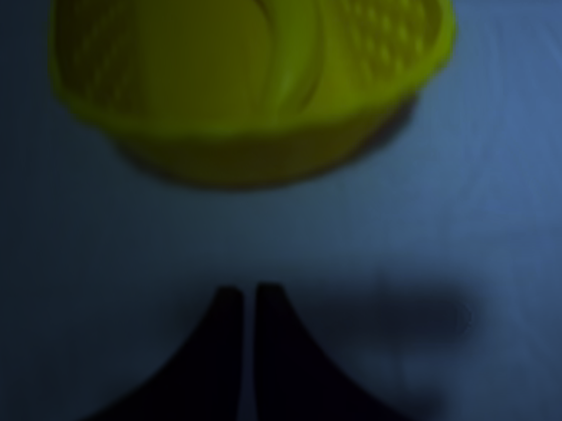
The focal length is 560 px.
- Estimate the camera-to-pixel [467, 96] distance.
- 0.33 meters
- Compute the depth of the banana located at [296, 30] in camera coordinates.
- 0.33 meters
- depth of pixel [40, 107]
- 0.32 meters
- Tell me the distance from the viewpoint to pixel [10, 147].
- 0.31 meters
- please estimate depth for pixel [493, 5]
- 0.36 meters
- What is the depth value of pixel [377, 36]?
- 0.30 meters
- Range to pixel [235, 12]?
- 0.34 meters
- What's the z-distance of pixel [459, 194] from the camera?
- 0.31 meters
